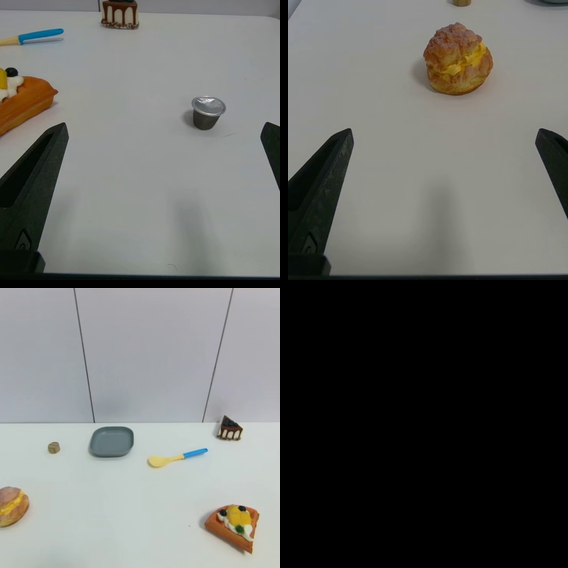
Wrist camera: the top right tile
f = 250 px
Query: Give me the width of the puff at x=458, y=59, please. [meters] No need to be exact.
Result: ~0.07 m
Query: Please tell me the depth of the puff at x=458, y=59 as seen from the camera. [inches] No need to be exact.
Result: ~10 in
